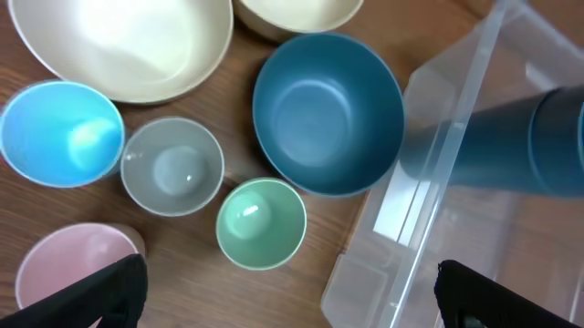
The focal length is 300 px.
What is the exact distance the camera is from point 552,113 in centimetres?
21.0

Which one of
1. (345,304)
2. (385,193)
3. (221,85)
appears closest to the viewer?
(221,85)

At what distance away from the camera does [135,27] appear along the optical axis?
305 mm

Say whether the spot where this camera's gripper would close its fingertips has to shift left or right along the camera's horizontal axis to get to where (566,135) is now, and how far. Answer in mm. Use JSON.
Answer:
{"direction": "right", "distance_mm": 186}

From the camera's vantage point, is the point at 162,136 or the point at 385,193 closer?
the point at 162,136

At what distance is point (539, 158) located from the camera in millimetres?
218

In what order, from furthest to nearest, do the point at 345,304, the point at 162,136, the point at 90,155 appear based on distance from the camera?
the point at 345,304
the point at 90,155
the point at 162,136

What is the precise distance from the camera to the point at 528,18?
0.957ft

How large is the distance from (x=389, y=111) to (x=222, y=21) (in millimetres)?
201

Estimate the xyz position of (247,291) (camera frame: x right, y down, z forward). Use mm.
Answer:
(-50, 138, 323)

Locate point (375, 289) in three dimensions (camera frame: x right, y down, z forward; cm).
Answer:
(10.2, 15.4, 36.5)

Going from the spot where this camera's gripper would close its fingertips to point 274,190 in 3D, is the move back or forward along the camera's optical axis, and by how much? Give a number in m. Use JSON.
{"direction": "forward", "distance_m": 0.188}

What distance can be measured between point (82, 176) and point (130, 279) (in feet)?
0.774

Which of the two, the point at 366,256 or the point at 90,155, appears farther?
the point at 366,256

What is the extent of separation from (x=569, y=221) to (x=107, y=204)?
2.219 ft

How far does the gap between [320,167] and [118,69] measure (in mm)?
239

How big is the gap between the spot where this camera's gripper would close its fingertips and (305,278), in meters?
0.268

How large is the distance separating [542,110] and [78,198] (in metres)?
0.402

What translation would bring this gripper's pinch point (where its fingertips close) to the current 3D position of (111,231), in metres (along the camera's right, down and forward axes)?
(-0.132, 0.016, 0.121)

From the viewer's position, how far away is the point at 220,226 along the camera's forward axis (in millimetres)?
249

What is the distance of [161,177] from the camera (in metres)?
0.303

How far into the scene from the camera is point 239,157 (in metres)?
0.331

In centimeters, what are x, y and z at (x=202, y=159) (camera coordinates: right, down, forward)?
(-9.7, -0.5, 31.5)

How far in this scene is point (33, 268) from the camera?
20.3cm

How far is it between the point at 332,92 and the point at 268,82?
0.096 metres

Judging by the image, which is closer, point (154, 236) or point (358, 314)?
point (154, 236)

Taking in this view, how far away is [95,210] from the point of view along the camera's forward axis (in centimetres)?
28.4
